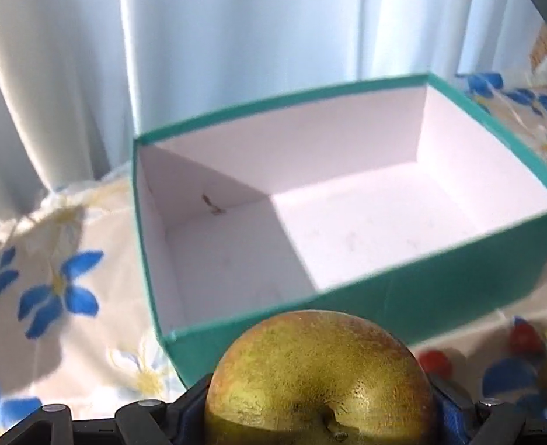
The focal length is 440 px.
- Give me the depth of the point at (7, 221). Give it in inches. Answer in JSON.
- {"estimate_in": 18.3}
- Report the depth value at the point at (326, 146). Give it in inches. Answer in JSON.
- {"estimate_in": 16.3}
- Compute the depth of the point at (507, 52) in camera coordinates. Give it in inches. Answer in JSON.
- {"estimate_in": 25.6}
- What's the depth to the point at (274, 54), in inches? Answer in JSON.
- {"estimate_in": 21.0}
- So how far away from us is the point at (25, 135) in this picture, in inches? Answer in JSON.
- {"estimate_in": 16.6}
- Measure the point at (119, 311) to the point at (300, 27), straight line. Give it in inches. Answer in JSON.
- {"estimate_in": 15.7}
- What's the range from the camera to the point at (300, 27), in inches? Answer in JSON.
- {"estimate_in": 20.5}
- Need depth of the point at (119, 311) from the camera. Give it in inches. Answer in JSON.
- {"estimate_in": 13.9}
